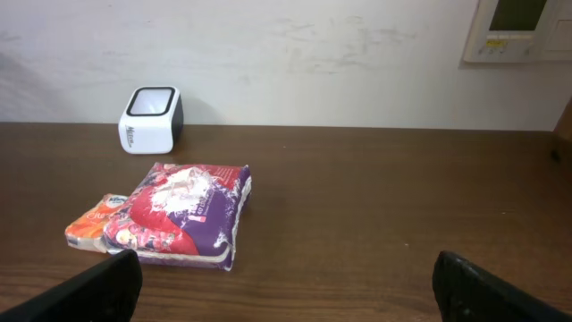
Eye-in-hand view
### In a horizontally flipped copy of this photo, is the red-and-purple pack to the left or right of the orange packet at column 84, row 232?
Left.

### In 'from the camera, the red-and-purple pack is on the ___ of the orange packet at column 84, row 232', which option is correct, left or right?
Right.

